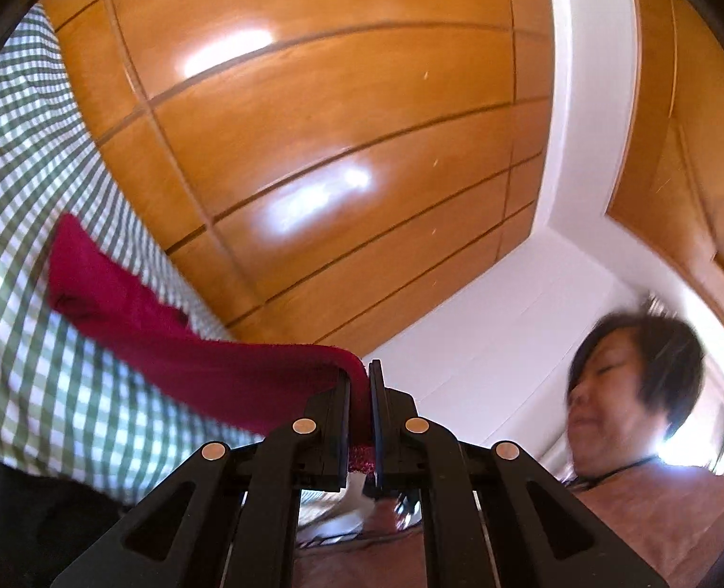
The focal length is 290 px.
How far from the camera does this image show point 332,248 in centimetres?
103.1

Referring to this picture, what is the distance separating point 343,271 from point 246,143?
61.7 centimetres

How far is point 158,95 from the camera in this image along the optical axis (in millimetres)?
428

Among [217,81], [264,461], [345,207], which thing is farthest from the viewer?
[345,207]

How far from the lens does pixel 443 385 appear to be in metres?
1.48

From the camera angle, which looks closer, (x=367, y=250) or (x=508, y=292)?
(x=367, y=250)

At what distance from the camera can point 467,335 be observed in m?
1.62

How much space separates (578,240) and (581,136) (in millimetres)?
860

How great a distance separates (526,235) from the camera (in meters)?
1.95

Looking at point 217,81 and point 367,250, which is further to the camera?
point 367,250

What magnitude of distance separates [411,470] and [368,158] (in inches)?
37.15

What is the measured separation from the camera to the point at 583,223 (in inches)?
68.17

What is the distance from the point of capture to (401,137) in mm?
889

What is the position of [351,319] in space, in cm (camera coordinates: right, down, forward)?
(-4.7, 11.5, 134.9)

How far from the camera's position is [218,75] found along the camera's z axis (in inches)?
18.96

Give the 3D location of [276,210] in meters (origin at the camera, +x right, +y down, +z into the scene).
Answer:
(-0.251, -0.247, 0.820)

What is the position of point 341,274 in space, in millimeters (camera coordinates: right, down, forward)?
(-78, -75, 1136)

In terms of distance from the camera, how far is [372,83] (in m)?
0.71

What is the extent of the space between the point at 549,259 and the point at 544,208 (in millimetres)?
397

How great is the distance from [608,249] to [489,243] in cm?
109.6

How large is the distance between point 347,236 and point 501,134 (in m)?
0.91

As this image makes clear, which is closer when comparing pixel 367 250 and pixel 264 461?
pixel 264 461

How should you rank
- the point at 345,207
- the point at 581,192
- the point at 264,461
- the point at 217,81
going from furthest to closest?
the point at 581,192 > the point at 345,207 > the point at 217,81 > the point at 264,461
